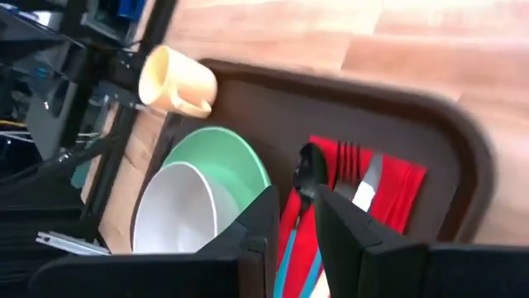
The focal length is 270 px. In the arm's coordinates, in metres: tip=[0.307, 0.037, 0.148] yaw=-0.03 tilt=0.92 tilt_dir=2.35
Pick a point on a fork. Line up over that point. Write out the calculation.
Fork: pixel (348, 151)
Spot straight below the gripper: (411, 202)
Offset right in the picture ≈ -0.052 m
Offset up in the picture ≈ 0.049 m
Picture right, in the arm's axes = (cos(yaw), sin(yaw)) = (cos(-0.03), sin(-0.03)) = (1.000, -0.030)
Picture up, in the arm's axes = (-sin(yaw), cos(yaw)) = (0.030, 1.000)
Move = offset right × picture right + offset up × picture up = -0.052 × (1.000, -0.030) + 0.049 × (0.030, 1.000) = (-0.051, 0.051) m
Target = tip + move = (0.307, 0.037) + (-0.051, 0.051) = (0.256, 0.088) m
Distance to move = √((-0.051)² + 0.051²) = 0.072 m
Lined up before moving (within 0.02 m)? 0.072 ≥ 0.02, so no
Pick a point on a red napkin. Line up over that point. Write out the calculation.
Red napkin: pixel (402, 174)
Spot straight below the gripper: (411, 202)
Offset right in the picture ≈ -0.004 m
Offset up in the picture ≈ 0.024 m
Picture right, in the arm's axes = (cos(yaw), sin(yaw)) = (cos(-0.03), sin(-0.03)) = (1.000, -0.030)
Picture up, in the arm's axes = (-sin(yaw), cos(yaw)) = (0.030, 1.000)
Move = offset right × picture right + offset up × picture up = -0.004 × (1.000, -0.030) + 0.024 × (0.030, 1.000) = (-0.003, 0.024) m
Target = tip + move = (0.307, 0.037) + (-0.003, 0.024) = (0.304, 0.061) m
Distance to move = √((-0.003)² + 0.024²) = 0.024 m
Lined up before moving (within 0.02 m)? 0.024 ≥ 0.02, so no
